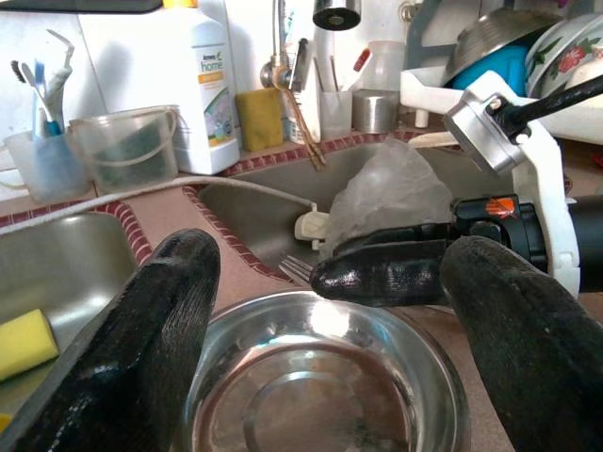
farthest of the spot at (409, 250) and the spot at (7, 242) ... spot at (7, 242)
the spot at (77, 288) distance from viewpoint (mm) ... 483
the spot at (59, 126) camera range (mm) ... 441
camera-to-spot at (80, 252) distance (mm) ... 464
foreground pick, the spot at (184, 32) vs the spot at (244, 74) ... spot at (184, 32)
